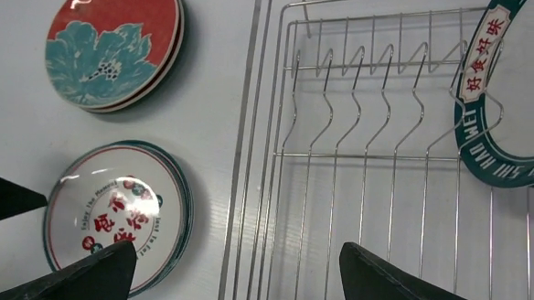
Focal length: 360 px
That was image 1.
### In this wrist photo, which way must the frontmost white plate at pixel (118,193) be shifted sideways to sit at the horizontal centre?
right

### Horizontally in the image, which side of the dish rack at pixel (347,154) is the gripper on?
left

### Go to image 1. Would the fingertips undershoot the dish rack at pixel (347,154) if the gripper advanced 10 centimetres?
yes

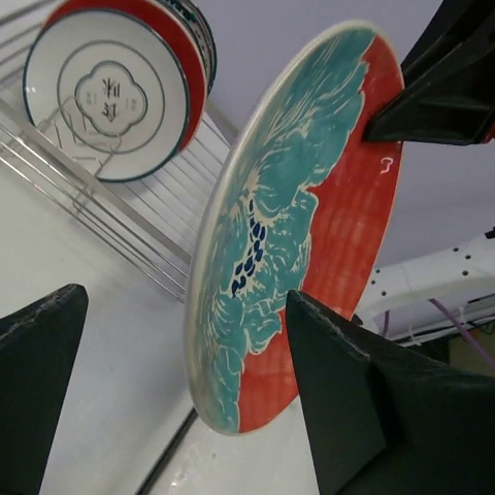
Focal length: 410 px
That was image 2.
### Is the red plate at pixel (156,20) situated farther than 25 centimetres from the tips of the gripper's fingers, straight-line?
yes

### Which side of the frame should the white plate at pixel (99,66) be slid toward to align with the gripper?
right

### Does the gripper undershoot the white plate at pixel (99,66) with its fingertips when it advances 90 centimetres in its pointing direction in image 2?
no

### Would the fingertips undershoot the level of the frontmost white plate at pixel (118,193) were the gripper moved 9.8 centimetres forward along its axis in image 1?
yes

